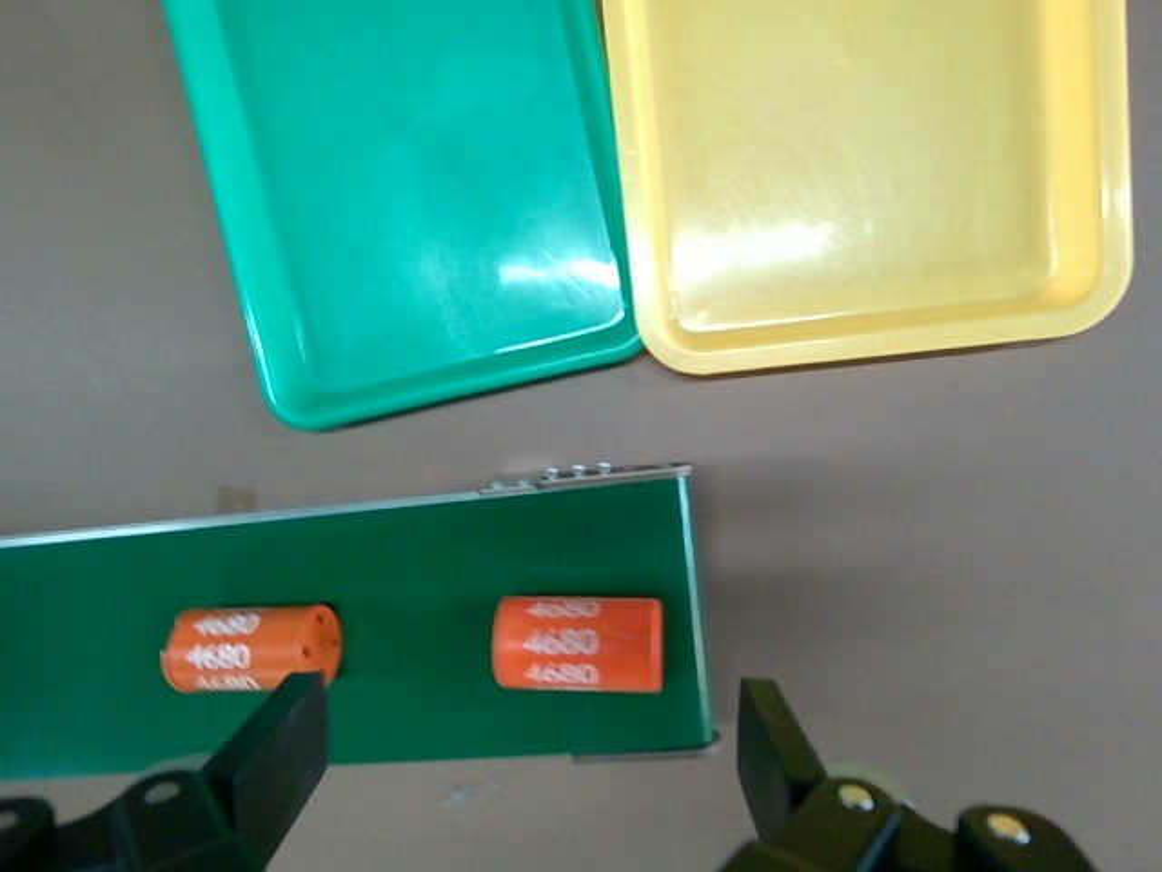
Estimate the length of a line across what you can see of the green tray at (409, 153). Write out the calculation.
True size: about 24.4 cm
Edges: (220, 220), (610, 130)
Size in the image = sqrt((610 - 220)^2 + (220 - 130)^2) = 400 px
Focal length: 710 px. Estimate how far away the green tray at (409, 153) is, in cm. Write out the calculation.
Depth = focal length * true size / size in the image = 710 * 24.4 / 400 = 43.3 cm
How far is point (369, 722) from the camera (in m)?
0.404
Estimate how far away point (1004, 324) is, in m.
0.381
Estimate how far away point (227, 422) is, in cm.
47.2
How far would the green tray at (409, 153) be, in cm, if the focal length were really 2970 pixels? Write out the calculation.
Depth = focal length * true size / size in the image = 2970 * 24.4 / 400 = 181.2 cm
